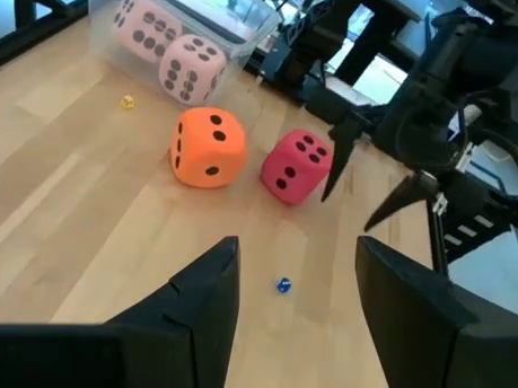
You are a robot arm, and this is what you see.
Measured across, the orange soft cube die at pixel <208, 151> comes to 3.8in.
The vector from the orange soft cube die at pixel <208, 151> to the pale pink die at pixel <148, 27> has a length of 8.0in.
